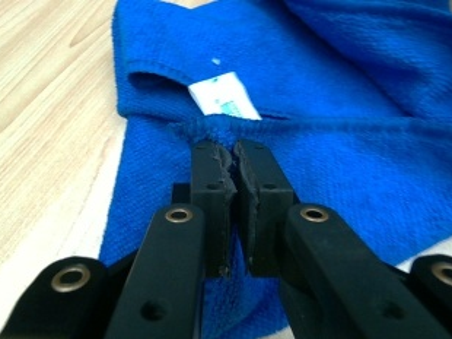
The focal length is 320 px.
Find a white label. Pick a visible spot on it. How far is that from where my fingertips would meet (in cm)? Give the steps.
Where the fingertips would meet: at (233, 181), depth: about 11.2 cm
White label: at (223, 94), depth: about 12.3 cm
Forward = object depth - fingertip depth = 12.3 - 11.2 = 1.1 cm
Right of the fingertips: about -0.3 cm
Down from the fingertips: about -3.3 cm
Distance = sqrt(forward^2 + right^2 + down^2) = sqrt(1.1^2 + (-0.3)^2 + (-3.3)^2) = 3.5 cm
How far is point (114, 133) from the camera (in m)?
0.157
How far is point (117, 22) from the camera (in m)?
0.143
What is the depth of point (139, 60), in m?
0.122
